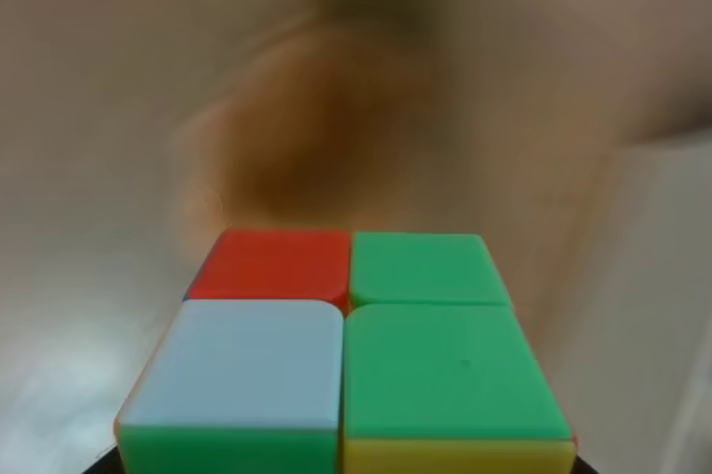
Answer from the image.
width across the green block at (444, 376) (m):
0.024
